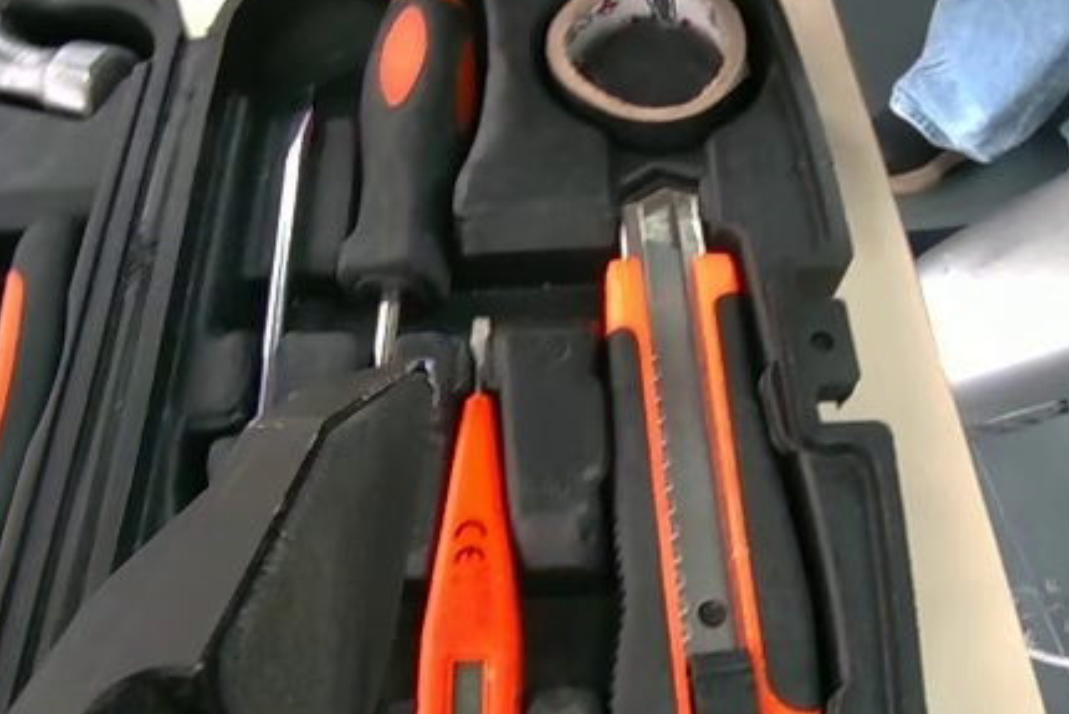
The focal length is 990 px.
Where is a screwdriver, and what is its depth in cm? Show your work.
Pixel: (468, 670)
Edges: (425, 609), (519, 613)
Apparent size = √((519 - 425)² + (613 - 609)²) = 94 px
Real size ≈ 1.6 cm
Distance = focal length × real size / apparent size = 990 × 1.6 / 94 = 16.9 cm
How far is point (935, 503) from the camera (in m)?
0.210
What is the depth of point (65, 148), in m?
0.219
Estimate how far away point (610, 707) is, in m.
0.173
